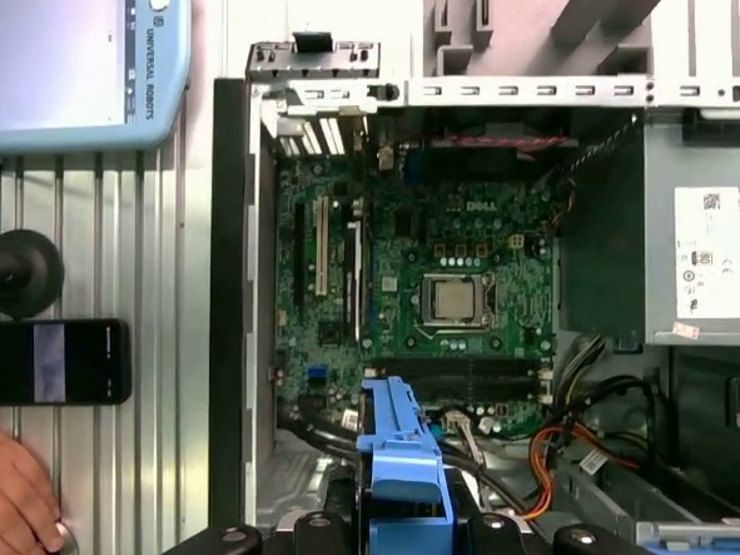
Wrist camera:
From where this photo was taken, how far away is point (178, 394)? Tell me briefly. Close to 45.7 centimeters.
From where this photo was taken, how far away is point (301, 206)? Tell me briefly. Close to 43.6 centimeters.
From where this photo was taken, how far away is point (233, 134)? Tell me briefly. Close to 29.2 centimeters.
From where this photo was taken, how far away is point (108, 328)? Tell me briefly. Close to 44.7 centimeters.
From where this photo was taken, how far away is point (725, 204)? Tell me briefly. Close to 29.4 centimeters.
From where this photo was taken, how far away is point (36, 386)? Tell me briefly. Close to 44.9 centimeters.
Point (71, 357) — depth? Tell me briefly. It's 44.8 centimeters away.
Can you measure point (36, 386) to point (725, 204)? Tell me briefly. Best guess: 56.1 centimeters.
